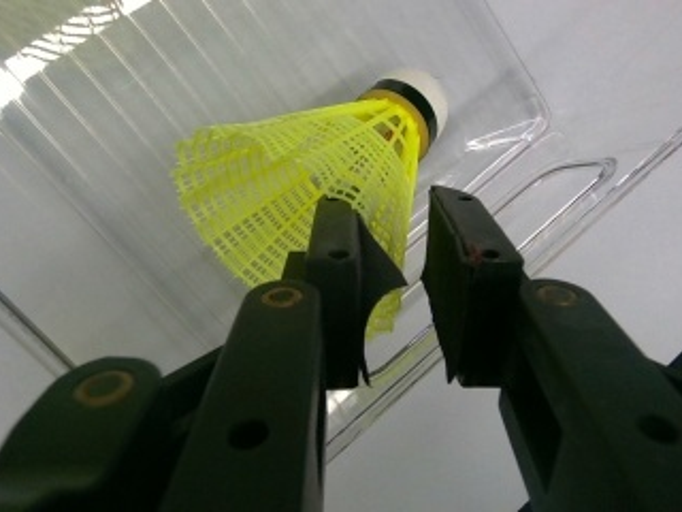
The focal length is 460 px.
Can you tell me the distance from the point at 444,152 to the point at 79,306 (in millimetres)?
134

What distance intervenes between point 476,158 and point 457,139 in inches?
0.42

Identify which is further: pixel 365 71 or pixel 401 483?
pixel 401 483

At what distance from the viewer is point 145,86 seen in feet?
0.484

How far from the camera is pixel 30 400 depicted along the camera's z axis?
5.99 inches

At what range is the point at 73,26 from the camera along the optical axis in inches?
5.59

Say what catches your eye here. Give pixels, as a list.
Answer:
- yellow mesh shuttlecock (293,176)

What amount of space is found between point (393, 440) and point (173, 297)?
0.098 meters

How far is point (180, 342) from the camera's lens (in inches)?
6.24

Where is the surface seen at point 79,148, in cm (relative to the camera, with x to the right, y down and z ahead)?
(-7.9, -3.3, 14.6)

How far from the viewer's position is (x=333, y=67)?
0.158 meters

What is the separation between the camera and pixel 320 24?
15.6cm

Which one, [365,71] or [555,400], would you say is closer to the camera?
[555,400]

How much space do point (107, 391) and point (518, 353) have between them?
6.3 centimetres

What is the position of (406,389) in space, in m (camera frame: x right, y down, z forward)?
(0.025, 0.051, 0.177)

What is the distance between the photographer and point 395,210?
0.122 metres

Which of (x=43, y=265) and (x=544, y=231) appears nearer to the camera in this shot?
(x=43, y=265)

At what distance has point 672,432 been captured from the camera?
5.1cm
